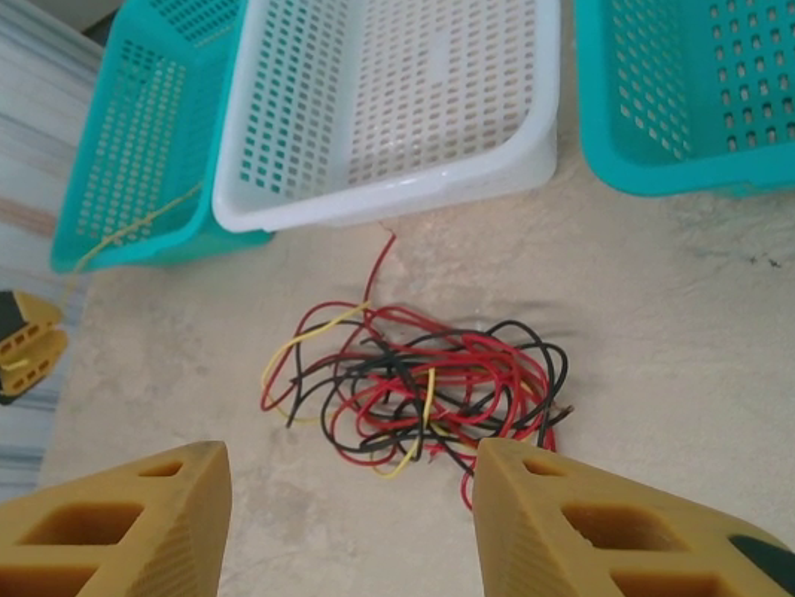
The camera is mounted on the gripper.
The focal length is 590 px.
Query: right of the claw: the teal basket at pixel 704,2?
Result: Yes
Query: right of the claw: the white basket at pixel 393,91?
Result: Yes
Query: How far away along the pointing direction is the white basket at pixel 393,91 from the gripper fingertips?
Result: Approx. 44.5 cm
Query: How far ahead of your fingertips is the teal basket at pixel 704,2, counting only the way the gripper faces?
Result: Approx. 32.4 cm
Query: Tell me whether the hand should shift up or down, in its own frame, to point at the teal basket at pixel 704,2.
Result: Up
